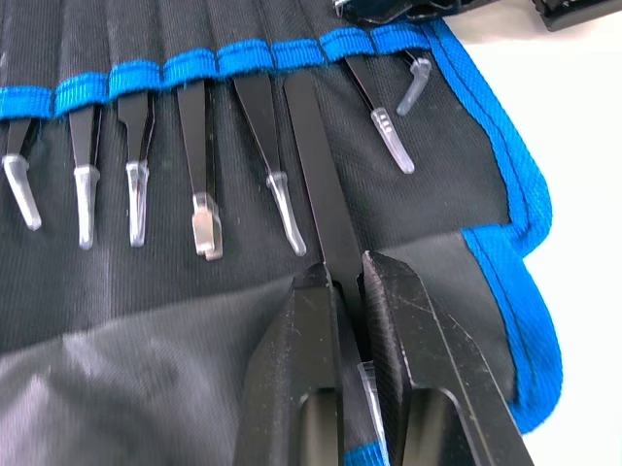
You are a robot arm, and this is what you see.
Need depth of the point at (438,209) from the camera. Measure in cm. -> Around 10.9 cm.
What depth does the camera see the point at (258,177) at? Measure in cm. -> Around 11.0 cm.
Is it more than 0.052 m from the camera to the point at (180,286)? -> Yes.
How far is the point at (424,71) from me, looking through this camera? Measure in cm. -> Around 12.7 cm.
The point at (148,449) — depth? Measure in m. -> Around 0.080 m.
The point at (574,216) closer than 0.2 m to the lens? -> Yes.
